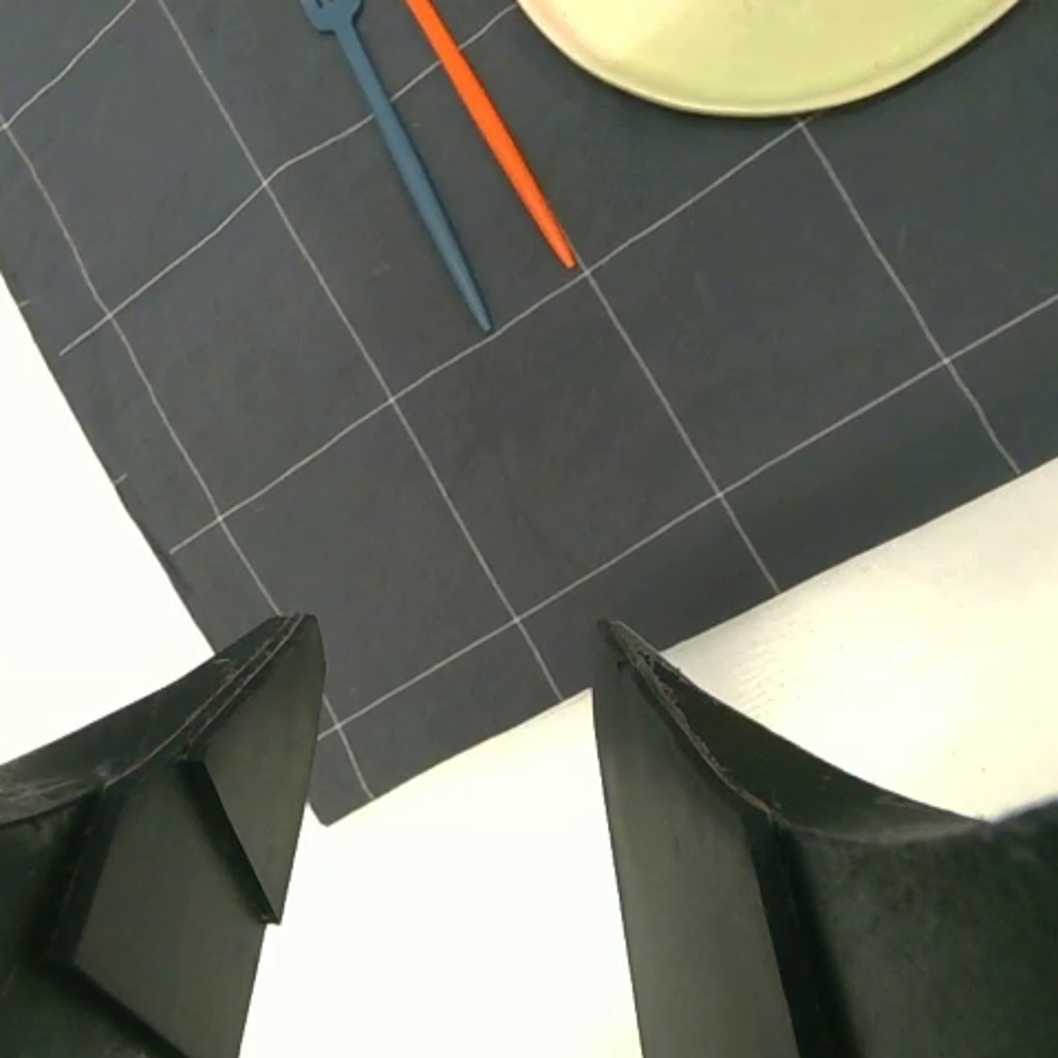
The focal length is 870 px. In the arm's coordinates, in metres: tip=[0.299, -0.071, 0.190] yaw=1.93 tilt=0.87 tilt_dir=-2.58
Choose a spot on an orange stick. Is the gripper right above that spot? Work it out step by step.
Orange stick: at (466, 82)
Where the gripper would land: (582, 559)
Offset right in the picture ≈ -0.044 m
Offset up in the picture ≈ 0.175 m
Picture right, in the arm's axes = (cos(yaw), sin(yaw)) = (cos(1.93), sin(1.93)) = (-0.352, 0.936)
Picture up, in the arm's axes = (-sin(yaw), cos(yaw)) = (-0.936, -0.352)
Move = offset right * picture right + offset up * picture up = -0.044 * (-0.352, 0.936) + 0.175 * (-0.936, -0.352) = (-0.148, -0.103) m
New position = tip + move = (0.299, -0.071) + (-0.148, -0.103) = (0.151, -0.174) m
Length of the move = sqrt((-0.148)^2 + (-0.103)^2) = 0.180 m
Lined up (within 0.02 m)? 0.180 >= 0.02, so no
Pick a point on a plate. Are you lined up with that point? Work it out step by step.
Plate: at (706, 56)
Where the gripper would land: (582, 559)
Offset right in the picture ≈ 0.041 m
Offset up in the picture ≈ 0.176 m
Picture right, in the arm's axes = (cos(yaw), sin(yaw)) = (cos(1.93), sin(1.93)) = (-0.352, 0.936)
Picture up, in the arm's axes = (-sin(yaw), cos(yaw)) = (-0.936, -0.352)
Move = offset right * picture right + offset up * picture up = 0.041 * (-0.352, 0.936) + 0.176 * (-0.936, -0.352) = (-0.179, -0.024) m
New position = tip + move = (0.299, -0.071) + (-0.179, -0.024) = (0.120, -0.095) m
Length of the move = sqrt((-0.179)^2 + (-0.024)^2) = 0.181 m
Lined up (within 0.02 m)? 0.181 >= 0.02, so no
